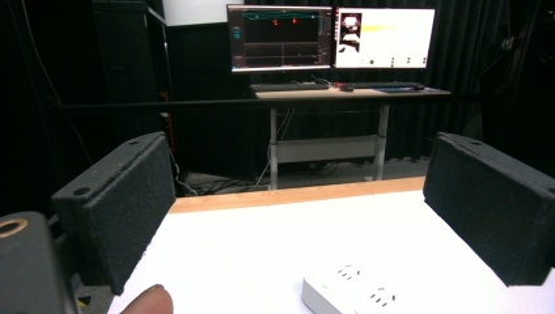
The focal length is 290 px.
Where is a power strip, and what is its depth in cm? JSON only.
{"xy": [343, 291], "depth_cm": 28.7}
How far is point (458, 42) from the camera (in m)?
2.29
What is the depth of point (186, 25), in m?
1.96
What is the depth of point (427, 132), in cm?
255.0
